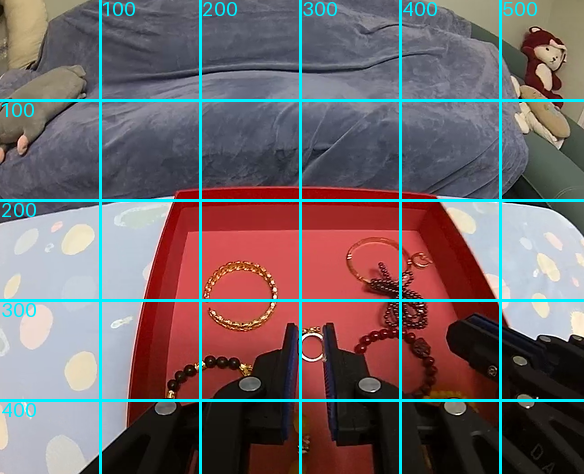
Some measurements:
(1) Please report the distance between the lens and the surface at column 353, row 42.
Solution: 86.7 cm
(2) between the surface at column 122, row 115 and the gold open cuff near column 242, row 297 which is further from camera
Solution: The surface at column 122, row 115
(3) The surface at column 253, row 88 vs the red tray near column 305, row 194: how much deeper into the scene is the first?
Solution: 46.1 cm
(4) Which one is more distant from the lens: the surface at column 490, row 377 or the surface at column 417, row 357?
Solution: The surface at column 417, row 357
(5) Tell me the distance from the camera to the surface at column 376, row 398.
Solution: 6.6 cm
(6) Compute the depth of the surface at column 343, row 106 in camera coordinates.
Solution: 67.9 cm
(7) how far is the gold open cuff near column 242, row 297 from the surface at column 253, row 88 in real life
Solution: 67.8 cm
